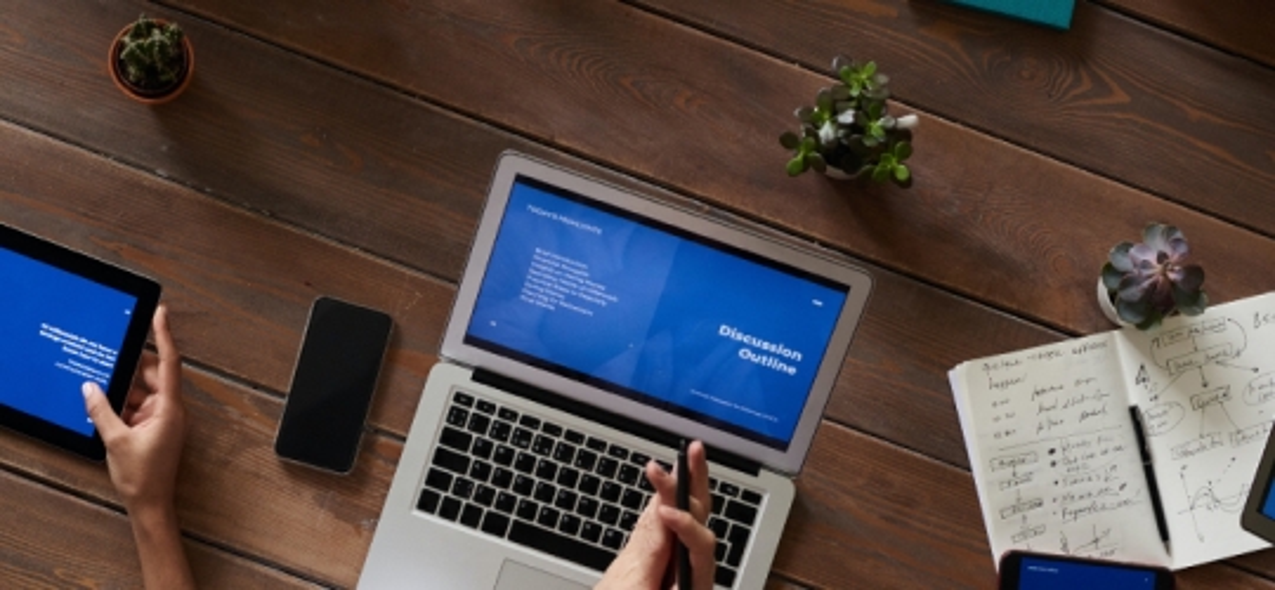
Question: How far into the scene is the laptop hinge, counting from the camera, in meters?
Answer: 1.42

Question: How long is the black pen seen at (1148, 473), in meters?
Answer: 0.12

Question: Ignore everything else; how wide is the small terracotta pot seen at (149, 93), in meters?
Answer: 0.07

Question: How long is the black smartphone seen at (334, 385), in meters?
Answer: 0.14

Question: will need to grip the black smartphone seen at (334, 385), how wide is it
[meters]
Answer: 0.07

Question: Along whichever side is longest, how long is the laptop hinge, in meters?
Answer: 0.25

